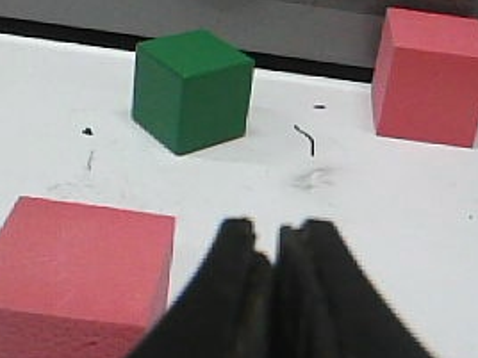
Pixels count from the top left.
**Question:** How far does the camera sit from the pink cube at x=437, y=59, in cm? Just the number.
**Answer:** 50.0

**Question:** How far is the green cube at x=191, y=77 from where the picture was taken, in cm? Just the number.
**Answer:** 45.6

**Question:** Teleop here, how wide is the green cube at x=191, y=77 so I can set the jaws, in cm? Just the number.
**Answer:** 6.3

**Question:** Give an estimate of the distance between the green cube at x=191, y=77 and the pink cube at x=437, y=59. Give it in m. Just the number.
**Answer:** 0.143

